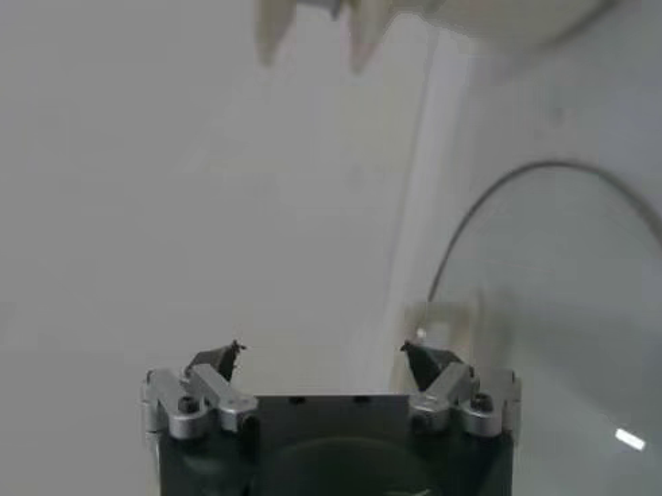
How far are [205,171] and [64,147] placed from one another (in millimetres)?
173

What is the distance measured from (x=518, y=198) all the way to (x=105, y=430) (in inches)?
22.37

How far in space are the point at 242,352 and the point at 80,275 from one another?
22.9 centimetres

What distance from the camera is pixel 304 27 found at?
1.791 ft

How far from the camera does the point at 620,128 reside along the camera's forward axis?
0.777 feet

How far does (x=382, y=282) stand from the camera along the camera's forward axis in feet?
1.964

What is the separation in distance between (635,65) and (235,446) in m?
0.260

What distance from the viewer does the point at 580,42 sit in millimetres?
280

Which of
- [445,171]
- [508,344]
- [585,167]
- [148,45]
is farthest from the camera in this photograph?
[148,45]

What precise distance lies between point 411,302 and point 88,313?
402 mm

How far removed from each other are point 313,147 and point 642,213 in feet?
1.324

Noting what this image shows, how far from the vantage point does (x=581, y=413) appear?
22.6 centimetres

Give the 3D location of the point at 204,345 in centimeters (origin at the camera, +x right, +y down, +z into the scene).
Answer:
(-16.8, 12.9, 57.2)

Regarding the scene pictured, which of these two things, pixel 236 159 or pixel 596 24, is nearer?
pixel 596 24

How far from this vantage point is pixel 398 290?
537 mm

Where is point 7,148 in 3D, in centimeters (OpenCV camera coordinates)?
(-39.3, -12.0, 50.6)

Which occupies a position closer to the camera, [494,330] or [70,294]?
[494,330]

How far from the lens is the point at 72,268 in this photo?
0.534 m

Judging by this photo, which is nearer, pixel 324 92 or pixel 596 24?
pixel 596 24

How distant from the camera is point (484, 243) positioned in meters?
0.355

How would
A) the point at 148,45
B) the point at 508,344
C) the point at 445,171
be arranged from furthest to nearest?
the point at 148,45
the point at 445,171
the point at 508,344

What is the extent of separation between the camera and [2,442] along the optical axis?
0.545 metres

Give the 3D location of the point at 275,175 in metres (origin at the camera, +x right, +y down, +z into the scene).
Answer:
(-0.072, -0.091, 0.562)
